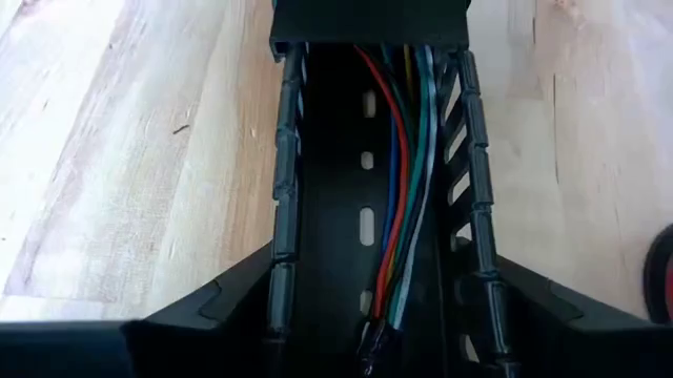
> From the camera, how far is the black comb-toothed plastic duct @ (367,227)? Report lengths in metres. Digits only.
0.111
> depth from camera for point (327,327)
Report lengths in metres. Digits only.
0.100
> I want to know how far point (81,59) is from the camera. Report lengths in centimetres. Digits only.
14.2
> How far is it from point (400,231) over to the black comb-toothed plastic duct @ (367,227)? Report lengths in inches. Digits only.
0.4
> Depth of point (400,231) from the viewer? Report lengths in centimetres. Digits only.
10.5
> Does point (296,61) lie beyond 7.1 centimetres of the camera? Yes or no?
yes
